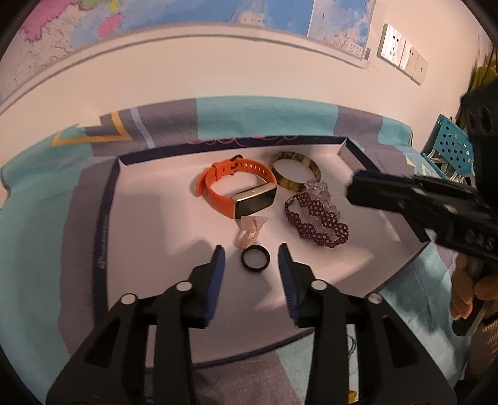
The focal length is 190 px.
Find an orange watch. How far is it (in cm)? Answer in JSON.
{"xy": [248, 201], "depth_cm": 15.3}
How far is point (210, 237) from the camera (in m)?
0.149
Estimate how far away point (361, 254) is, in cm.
15.6
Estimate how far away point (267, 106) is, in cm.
26.5
